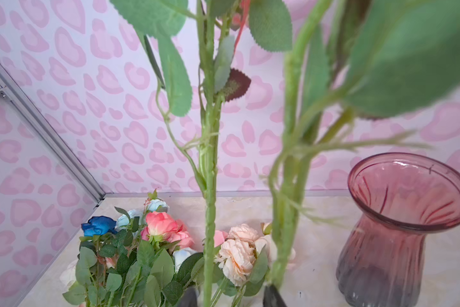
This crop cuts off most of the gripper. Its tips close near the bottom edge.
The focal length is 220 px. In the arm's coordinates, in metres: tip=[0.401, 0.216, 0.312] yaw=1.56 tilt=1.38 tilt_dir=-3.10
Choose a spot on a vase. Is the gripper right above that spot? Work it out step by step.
Vase: at (413, 196)
Going straight down, the gripper lands: below the image
Error right in the image ≈ 0.181 m
Error up in the image ≈ 0.127 m
Image right, in the arm's axes = (cos(yaw), sin(yaw)) = (cos(1.56), sin(1.56)) = (0.011, 1.000)
Image up, in the arm's axes = (-sin(yaw), cos(yaw)) = (-1.000, 0.011)
Move = error right × image right + error up × image up = 0.181 × (0.011, 1.000) + 0.127 × (-1.000, 0.011) = (-0.125, 0.182) m
Goal = tip + move = (0.401, 0.216) + (-0.125, 0.182) = (0.276, 0.398) m
Length of the move = √((-0.125)² + 0.182²) = 0.221 m
Lined up (within 0.02 m)? 0.221 ≥ 0.02, so no
